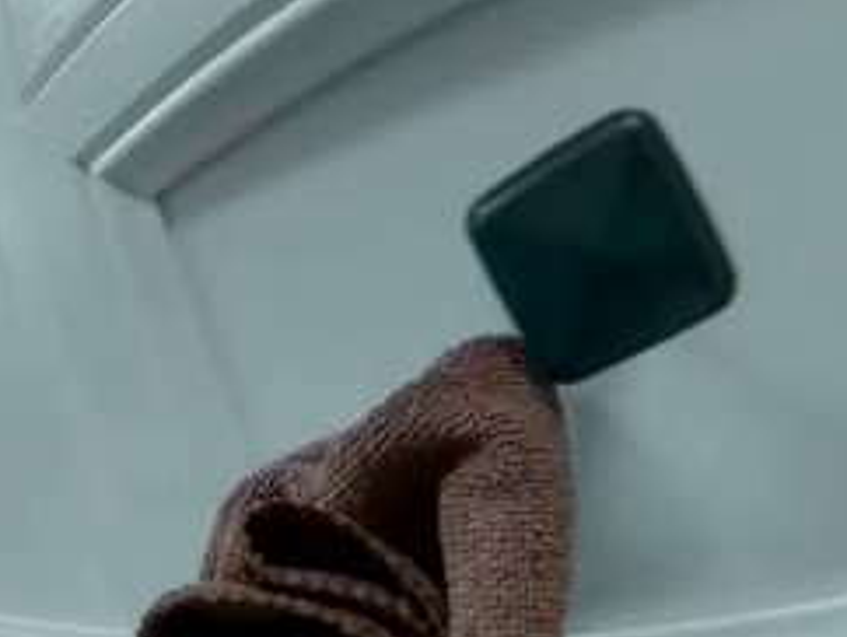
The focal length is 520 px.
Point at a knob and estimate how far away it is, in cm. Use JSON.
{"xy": [600, 239], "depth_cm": 6.6}
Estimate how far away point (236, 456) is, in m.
0.118
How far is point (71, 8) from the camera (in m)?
0.102
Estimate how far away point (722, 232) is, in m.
0.075
